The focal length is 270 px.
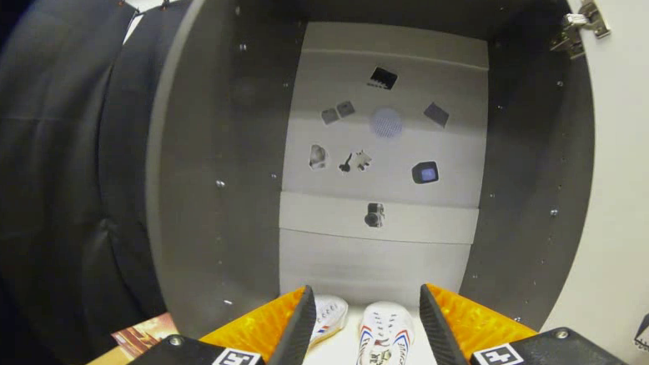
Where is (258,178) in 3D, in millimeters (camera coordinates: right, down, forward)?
(-91, -5, 367)

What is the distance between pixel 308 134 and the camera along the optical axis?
0.455 m

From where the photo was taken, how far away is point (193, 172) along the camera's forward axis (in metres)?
0.223

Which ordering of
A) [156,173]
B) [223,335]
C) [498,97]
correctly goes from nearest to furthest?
[223,335] < [156,173] < [498,97]

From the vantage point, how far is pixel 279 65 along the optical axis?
0.366m

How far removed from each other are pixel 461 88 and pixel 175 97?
43.4cm

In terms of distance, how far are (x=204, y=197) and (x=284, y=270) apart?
0.946 ft

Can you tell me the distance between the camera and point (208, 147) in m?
0.241

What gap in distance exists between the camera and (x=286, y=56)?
383mm

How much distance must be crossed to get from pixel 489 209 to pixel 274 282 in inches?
15.30

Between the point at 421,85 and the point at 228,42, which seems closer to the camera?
the point at 228,42

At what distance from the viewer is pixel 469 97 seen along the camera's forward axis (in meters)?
0.404

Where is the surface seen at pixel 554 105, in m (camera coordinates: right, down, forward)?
(0.244, -0.097, 0.207)

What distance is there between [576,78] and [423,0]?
26.4 centimetres

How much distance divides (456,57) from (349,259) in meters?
0.457

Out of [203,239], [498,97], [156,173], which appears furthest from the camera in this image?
[498,97]

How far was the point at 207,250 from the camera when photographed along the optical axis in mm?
253

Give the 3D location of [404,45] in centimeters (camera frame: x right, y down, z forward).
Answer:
(13.4, -28.5, 41.9)

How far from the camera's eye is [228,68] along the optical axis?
242 mm

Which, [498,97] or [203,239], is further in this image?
[498,97]

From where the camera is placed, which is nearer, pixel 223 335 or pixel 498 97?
pixel 223 335

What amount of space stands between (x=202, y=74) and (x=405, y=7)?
0.339 meters

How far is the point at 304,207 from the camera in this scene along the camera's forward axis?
459 millimetres
